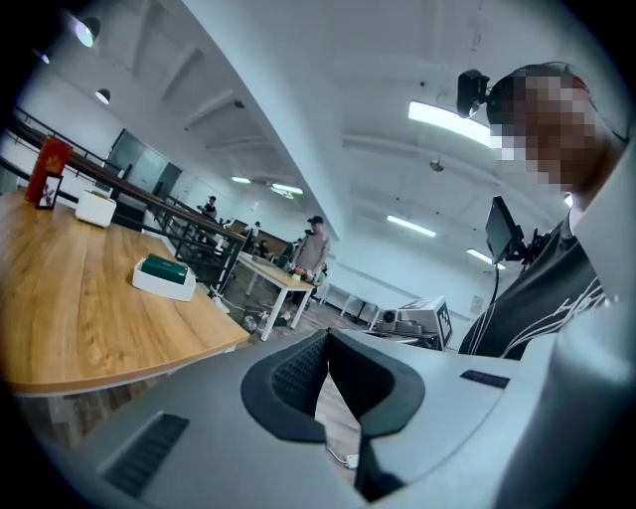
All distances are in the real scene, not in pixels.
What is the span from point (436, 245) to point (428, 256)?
1.807 feet

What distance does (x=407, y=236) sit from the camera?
4968mm

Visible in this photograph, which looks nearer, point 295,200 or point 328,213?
point 328,213

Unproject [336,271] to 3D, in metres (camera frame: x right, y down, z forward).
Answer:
(0.488, 0.629, 5.445)

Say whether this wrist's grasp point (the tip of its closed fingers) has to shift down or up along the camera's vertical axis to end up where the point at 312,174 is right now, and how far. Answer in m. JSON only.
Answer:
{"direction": "up", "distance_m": 1.521}

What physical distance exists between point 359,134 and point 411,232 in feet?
12.29

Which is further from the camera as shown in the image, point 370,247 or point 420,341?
point 370,247

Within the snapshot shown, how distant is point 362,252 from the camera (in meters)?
5.33

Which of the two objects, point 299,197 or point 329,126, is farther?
point 299,197

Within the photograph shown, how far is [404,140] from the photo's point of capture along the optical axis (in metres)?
2.33

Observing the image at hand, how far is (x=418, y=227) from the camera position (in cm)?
360.0

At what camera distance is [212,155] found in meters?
5.29

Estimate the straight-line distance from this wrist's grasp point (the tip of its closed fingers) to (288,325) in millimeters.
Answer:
2915

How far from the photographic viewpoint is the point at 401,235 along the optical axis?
16.526 feet

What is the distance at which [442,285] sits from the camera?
436.9 cm

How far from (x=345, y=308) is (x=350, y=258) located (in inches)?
69.85

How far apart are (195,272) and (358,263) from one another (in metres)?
4.69

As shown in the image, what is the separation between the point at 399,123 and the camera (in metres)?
2.06

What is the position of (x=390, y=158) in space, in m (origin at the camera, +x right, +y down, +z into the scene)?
(1.491, -2.149, 2.854)

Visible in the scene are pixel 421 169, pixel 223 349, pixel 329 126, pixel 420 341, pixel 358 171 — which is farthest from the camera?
pixel 358 171

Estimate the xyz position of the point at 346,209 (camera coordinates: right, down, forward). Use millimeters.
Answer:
(774, -1517, 4845)

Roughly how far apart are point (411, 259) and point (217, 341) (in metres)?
5.61

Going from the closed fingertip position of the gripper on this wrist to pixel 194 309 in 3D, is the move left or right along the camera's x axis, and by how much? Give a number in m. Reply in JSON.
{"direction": "left", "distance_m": 0.511}

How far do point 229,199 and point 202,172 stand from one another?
1.81m

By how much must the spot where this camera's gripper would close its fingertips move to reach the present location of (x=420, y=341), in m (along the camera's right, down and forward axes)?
(0.118, 0.059, 0.048)

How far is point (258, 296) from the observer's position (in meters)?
3.23

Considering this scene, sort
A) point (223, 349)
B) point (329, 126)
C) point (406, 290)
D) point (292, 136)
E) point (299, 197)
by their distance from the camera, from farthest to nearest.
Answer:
point (299, 197)
point (406, 290)
point (329, 126)
point (292, 136)
point (223, 349)
